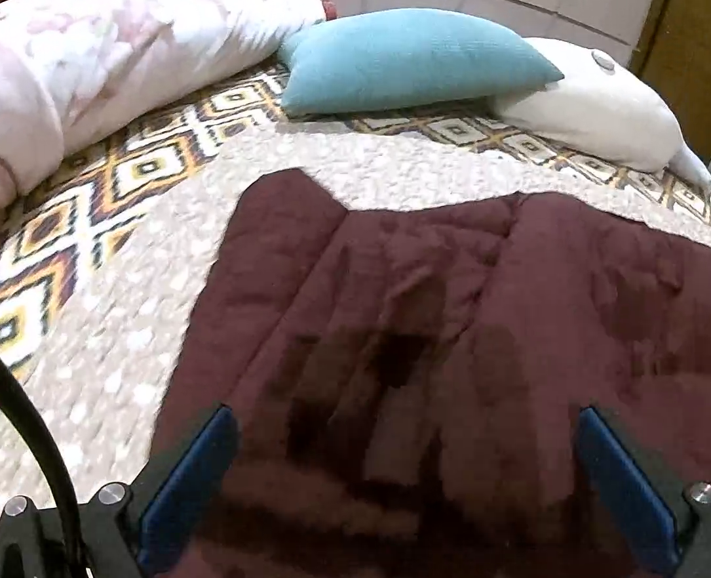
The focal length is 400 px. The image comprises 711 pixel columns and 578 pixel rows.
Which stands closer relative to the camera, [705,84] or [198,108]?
[198,108]

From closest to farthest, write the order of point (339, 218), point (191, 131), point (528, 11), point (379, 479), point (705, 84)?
1. point (379, 479)
2. point (339, 218)
3. point (191, 131)
4. point (528, 11)
5. point (705, 84)

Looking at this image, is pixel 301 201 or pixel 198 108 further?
pixel 198 108

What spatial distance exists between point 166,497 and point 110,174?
437 mm

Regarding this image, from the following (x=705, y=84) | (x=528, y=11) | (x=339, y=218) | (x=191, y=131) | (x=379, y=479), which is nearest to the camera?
(x=379, y=479)

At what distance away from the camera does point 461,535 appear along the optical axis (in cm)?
13.6

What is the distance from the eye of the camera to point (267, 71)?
70.1 centimetres

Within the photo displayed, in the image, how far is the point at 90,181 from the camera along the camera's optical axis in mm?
378

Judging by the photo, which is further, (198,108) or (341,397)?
(198,108)

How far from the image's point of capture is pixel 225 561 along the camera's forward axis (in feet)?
0.395

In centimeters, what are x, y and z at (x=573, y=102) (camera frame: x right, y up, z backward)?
(33.9, 30.3, -52.7)

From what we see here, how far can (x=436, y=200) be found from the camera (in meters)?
0.391

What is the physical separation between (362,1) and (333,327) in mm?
1844

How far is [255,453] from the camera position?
0.478ft

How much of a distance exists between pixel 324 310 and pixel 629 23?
79.88 inches

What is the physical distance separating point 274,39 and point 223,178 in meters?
0.477

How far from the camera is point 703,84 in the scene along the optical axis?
5.456 ft

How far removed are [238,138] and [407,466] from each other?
43.5cm

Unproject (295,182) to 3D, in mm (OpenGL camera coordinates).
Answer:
(-36, 62, -230)

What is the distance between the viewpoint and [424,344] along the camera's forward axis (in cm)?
17.1

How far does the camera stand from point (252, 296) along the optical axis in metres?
0.191

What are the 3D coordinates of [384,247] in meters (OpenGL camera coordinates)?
(0.014, 0.020, -0.190)

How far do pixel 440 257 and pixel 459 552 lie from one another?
13.6 centimetres
